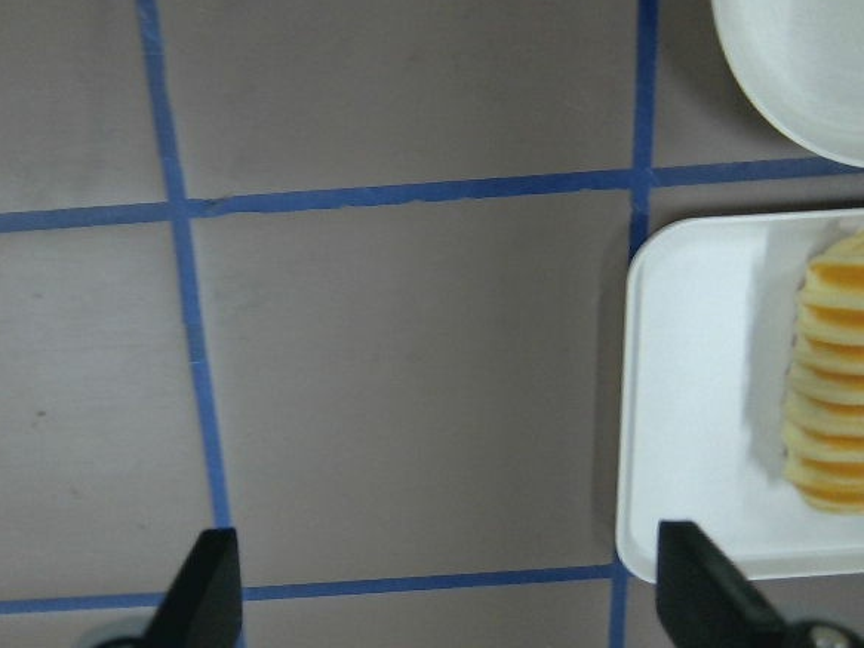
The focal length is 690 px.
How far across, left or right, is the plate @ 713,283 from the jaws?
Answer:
15.9 cm to the right.
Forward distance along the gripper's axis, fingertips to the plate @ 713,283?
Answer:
About 21.5 cm.
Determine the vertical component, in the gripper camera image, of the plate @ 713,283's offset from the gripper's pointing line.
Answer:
3.9 cm up.
